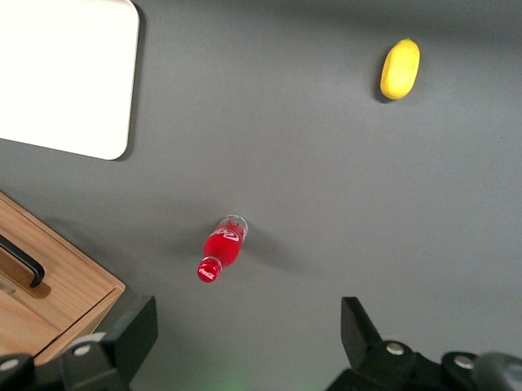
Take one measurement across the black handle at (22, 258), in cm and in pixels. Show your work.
True size ≈ 8.2 cm
Edges: (9, 240), (40, 282)
Apparent size = √((40 − 9)² + (282 − 240)²) = 52 px
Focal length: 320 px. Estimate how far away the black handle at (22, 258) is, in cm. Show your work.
Depth = focal length × true size ÷ apparent size = 320 × 8.2 ÷ 52 = 50.5 cm
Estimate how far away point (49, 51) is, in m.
0.536
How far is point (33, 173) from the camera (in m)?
0.588
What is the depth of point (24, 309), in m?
0.448
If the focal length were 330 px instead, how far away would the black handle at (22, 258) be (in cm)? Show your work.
Depth = focal length × true size ÷ apparent size = 330 × 8.2 ÷ 52 = 52.0 cm
